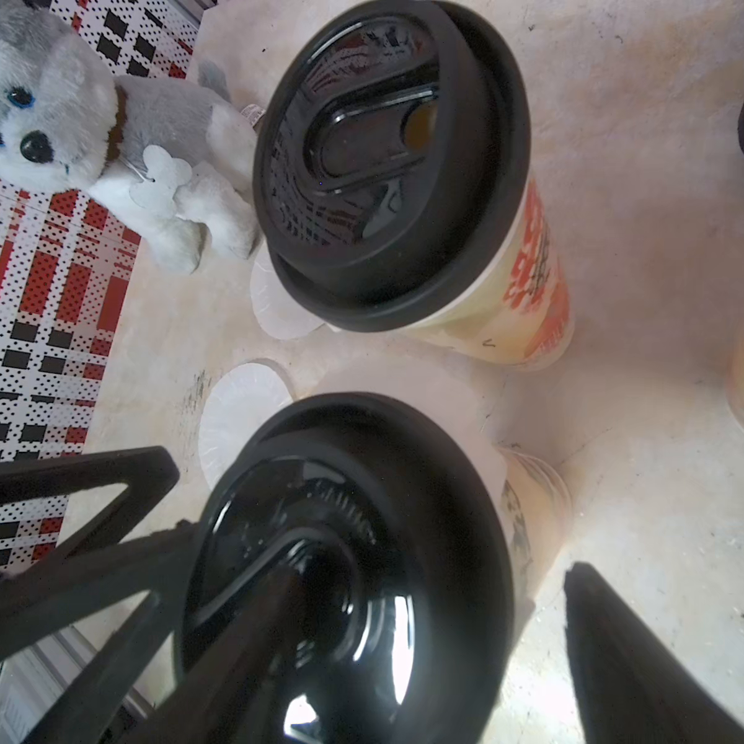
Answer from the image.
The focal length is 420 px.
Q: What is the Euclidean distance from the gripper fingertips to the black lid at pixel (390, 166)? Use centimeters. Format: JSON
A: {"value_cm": 9.8}
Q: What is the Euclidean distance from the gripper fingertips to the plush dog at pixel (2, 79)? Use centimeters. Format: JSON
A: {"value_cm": 39.6}
